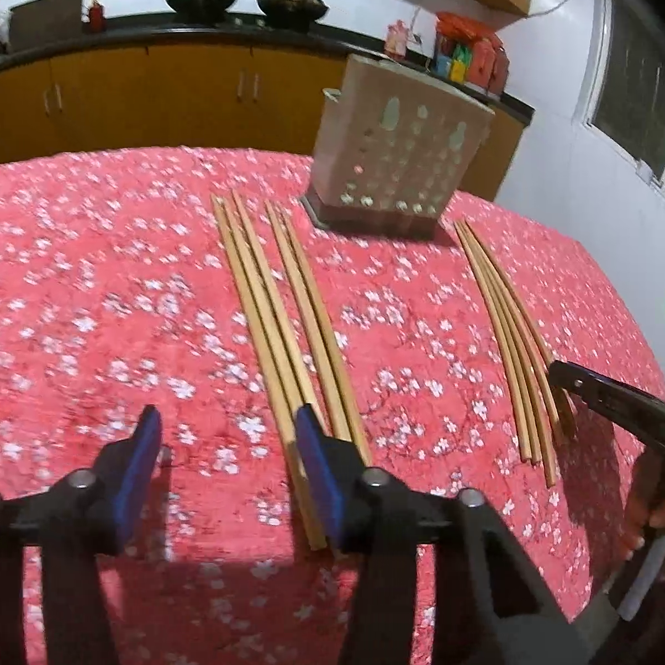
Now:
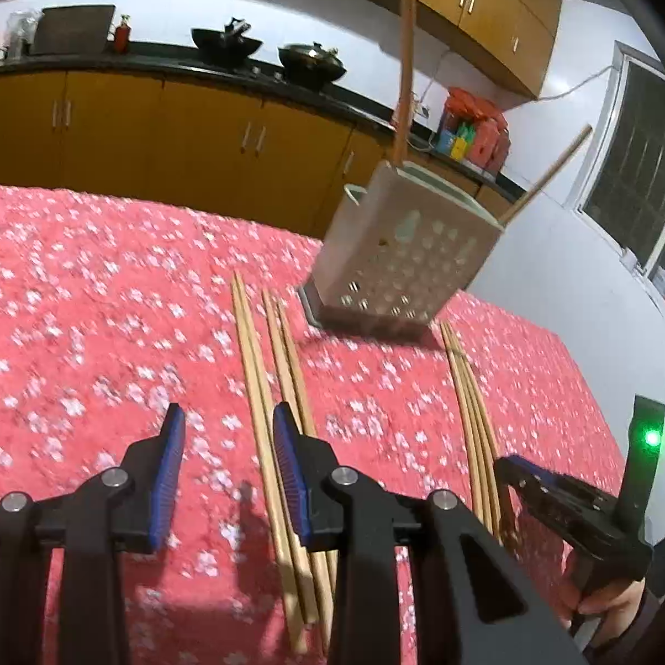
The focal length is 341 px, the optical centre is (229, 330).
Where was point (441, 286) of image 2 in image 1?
[442, 175]
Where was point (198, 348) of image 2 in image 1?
[204, 257]
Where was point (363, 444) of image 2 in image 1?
[383, 331]
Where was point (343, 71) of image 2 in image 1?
[325, 9]
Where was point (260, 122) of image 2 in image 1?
[251, 70]
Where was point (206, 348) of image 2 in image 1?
[211, 257]
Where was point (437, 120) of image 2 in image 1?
[431, 46]
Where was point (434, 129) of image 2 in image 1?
[429, 55]
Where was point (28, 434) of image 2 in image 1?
[44, 356]
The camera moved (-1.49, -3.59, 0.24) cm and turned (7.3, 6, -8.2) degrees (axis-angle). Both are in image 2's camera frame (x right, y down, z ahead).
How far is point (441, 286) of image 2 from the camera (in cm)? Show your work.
Match in image 1: (442, 175)
Lens distortion: too large to triangulate
Depth by eye: about 24.8 cm
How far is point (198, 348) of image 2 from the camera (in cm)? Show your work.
Match in image 1: (204, 257)
Lens distortion: small
With the camera's turn undone = (204, 257) rotated by (-7.3, -6, 8.2) degrees = (176, 295)
Shift in y = 295 - 348 = -53 px
Pixels from centre = 295 - 330 = -35 px
Depth = (focal length * move down - pixels from centre * move ahead) / shift = (341 * (-3.59) - (-35) * 0.24) / (-53) = (-1224.19 - (-8.4)) / (-53) = -1215.79 / (-53) = 22.9 cm
